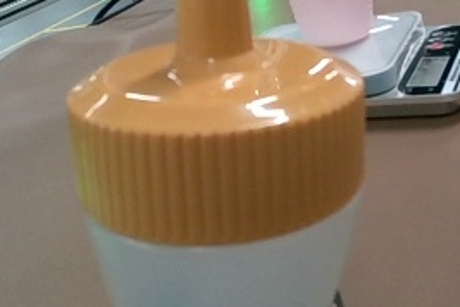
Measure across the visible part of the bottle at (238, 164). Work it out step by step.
True size ~ 4.1 cm
Edge pixels: (76, 164), (364, 164)
Apparent size = 364 - 76 = 288 px
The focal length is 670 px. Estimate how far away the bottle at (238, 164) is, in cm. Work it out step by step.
Distance from the camera = focal length * true size / apparent size = 670 * 4.1 / 288 = 9.5 cm
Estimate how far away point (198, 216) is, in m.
0.09
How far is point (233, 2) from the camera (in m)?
0.09
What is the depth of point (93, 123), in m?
0.09
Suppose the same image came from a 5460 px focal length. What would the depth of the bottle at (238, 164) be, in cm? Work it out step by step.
Distance from the camera = focal length * true size / apparent size = 5460 * 4.1 / 288 = 77.7 cm
